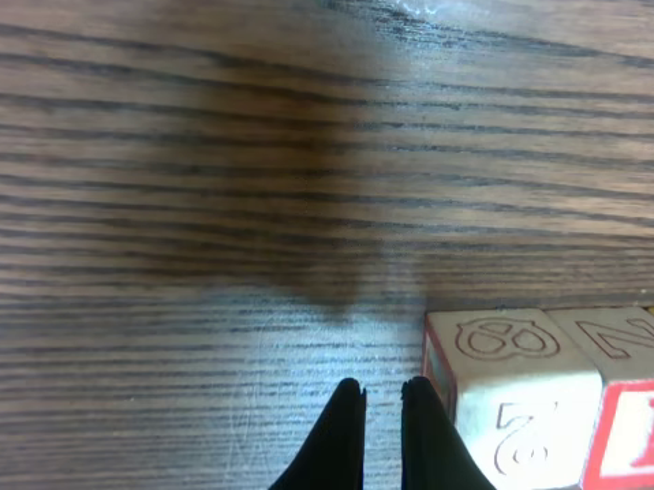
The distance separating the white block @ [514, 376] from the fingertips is 1.2 inches.
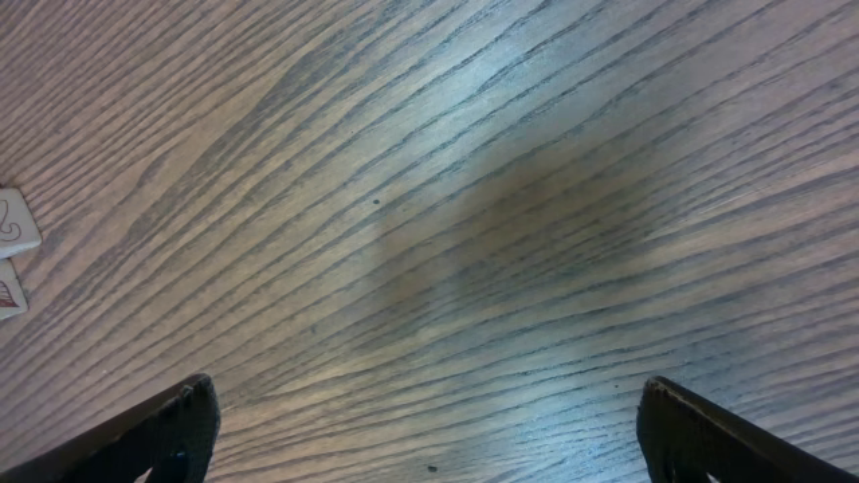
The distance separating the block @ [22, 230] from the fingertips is 9.2 inches.
